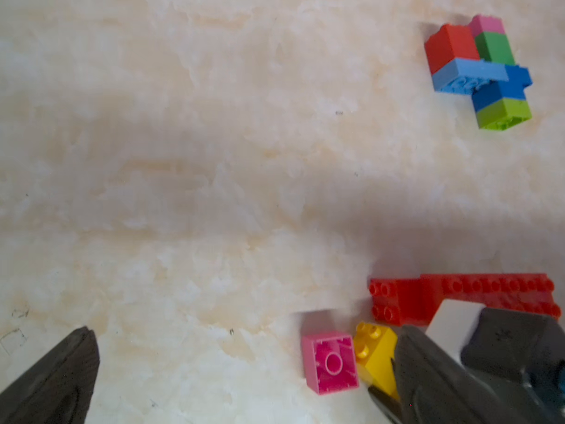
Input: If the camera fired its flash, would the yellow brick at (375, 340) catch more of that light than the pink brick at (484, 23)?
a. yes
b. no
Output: a
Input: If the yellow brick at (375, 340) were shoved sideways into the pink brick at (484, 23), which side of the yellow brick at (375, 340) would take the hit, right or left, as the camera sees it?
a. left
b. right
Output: b
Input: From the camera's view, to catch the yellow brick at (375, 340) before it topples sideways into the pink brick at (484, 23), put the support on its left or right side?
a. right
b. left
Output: a
